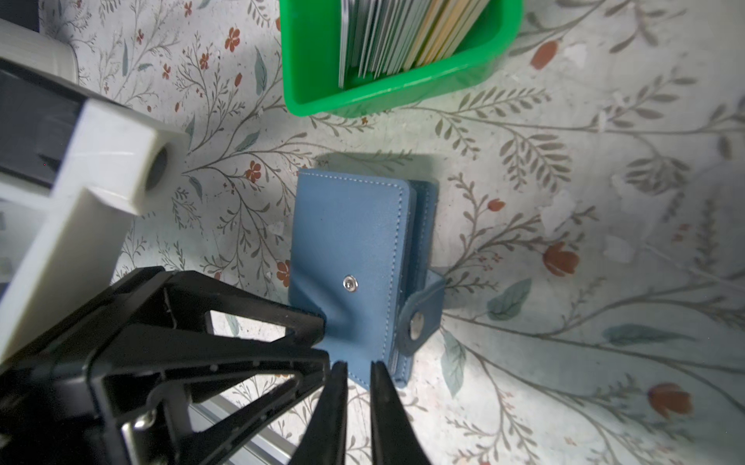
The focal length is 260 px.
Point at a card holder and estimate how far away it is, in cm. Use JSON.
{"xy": [363, 281], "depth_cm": 13.1}
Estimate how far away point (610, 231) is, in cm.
10.1
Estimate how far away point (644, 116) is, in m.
0.096
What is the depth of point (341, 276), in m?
0.137
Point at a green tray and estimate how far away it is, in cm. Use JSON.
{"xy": [311, 18], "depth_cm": 13.0}
